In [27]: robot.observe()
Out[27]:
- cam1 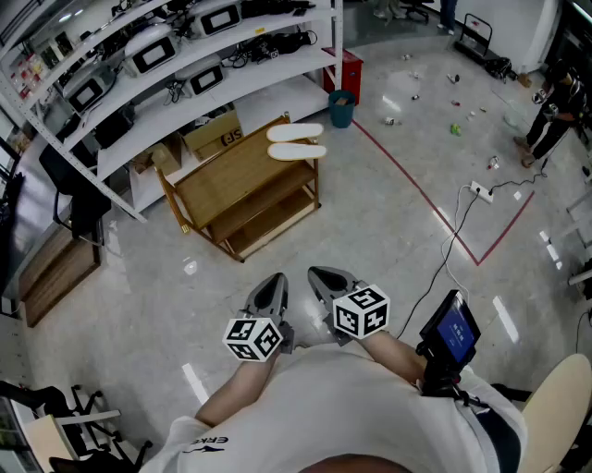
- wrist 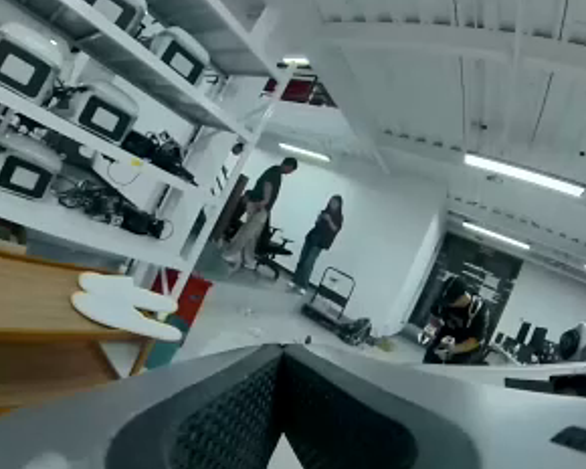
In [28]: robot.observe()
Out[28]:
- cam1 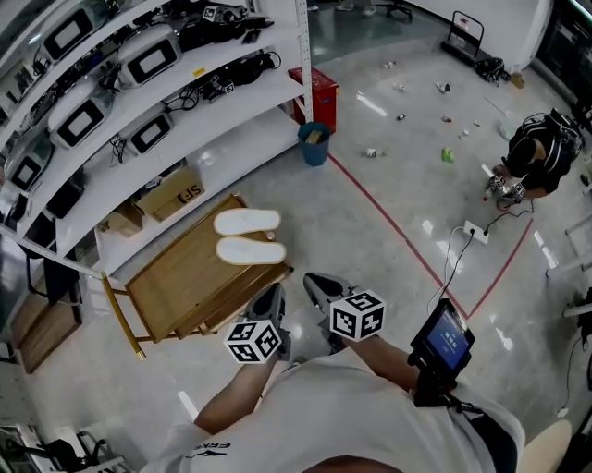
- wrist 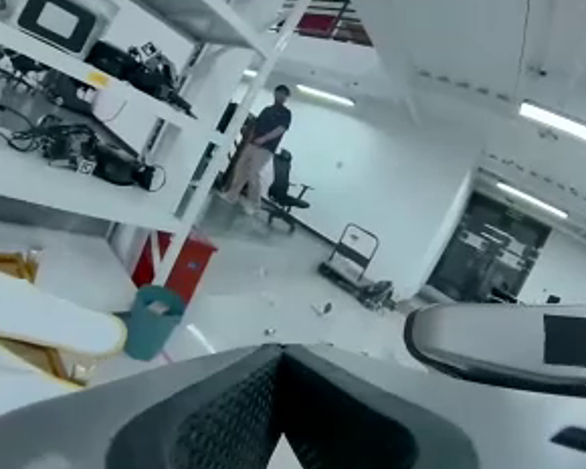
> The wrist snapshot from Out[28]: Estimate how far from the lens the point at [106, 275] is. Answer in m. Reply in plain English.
Looks like 1.32 meters.
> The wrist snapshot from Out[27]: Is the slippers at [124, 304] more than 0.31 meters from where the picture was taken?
yes
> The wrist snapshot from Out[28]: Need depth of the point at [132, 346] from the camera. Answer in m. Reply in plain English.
The point at [132, 346] sits about 1.19 meters away.
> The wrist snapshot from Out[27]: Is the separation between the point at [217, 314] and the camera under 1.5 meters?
no
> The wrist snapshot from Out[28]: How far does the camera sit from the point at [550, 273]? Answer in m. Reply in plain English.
Depth: 4.54 meters.
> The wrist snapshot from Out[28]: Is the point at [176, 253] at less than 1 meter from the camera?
no
